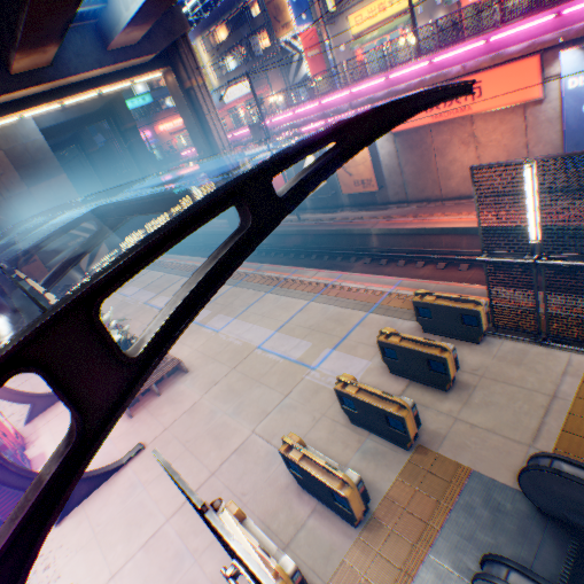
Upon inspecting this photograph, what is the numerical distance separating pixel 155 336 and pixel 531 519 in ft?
23.9

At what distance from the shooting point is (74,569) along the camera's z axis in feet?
29.0

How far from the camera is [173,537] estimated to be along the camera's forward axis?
871 cm

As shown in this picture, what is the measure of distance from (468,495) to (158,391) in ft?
34.8

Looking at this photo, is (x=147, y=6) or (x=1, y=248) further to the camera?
(x=147, y=6)

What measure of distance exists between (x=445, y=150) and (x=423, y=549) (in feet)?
56.5

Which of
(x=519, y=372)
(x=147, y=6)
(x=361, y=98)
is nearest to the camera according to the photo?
(x=519, y=372)

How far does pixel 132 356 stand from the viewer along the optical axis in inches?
155

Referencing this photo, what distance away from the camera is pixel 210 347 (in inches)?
615

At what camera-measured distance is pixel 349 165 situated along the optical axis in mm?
21922

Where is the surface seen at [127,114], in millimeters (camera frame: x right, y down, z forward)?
(-16163, -17501, 34729)

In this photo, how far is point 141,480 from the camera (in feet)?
34.6

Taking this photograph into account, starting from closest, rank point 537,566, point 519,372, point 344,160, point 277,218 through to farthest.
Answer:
point 277,218 < point 344,160 < point 537,566 < point 519,372

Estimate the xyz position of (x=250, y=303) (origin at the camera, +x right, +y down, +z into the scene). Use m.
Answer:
(-2.05, 0.54, 17.85)

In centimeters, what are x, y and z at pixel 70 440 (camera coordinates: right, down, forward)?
(-228, 152, 368)

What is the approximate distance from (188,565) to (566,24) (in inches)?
806

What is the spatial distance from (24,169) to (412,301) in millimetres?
29838

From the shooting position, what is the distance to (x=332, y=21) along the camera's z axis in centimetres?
2933

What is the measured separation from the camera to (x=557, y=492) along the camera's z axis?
6.39 metres

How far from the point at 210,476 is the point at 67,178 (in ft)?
92.9

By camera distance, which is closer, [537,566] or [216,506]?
[216,506]

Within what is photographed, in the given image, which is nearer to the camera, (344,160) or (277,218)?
(277,218)

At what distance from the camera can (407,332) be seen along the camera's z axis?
12208mm
